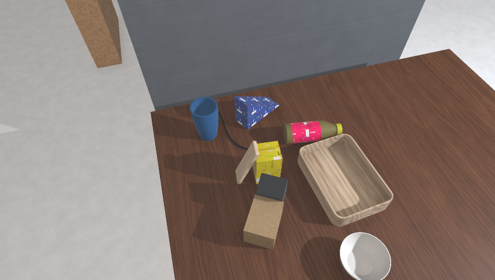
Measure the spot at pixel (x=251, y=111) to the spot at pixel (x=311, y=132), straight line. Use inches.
~6.7 inches
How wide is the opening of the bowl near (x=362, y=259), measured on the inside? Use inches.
~3.9 inches
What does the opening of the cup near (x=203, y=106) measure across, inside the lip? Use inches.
~2.5 inches
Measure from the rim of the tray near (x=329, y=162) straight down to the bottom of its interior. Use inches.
~1.6 inches
